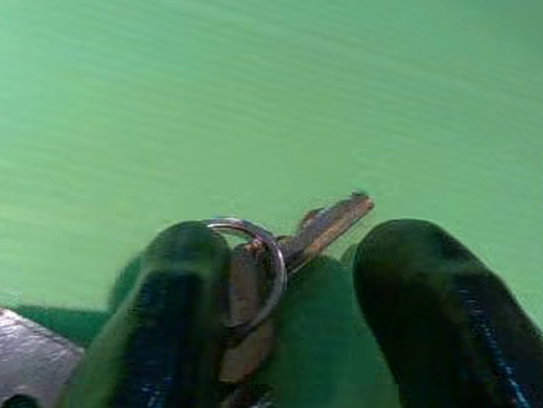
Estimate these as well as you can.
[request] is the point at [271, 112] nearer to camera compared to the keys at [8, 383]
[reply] Nope.
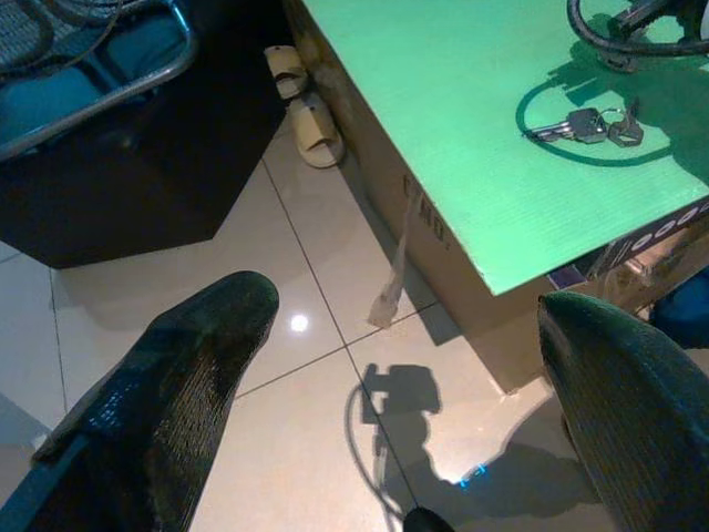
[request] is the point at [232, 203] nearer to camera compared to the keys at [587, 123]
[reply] Nope.
